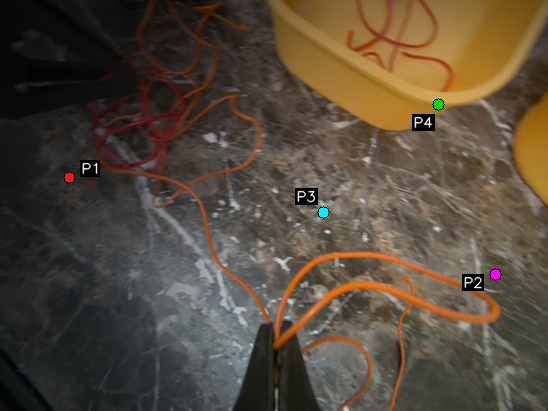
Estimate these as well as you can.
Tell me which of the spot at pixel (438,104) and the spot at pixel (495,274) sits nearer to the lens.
the spot at pixel (438,104)
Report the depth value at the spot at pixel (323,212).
approx. 18.1 centimetres
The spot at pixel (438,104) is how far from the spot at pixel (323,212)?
approx. 9.5 centimetres
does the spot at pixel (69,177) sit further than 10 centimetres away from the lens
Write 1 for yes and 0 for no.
1
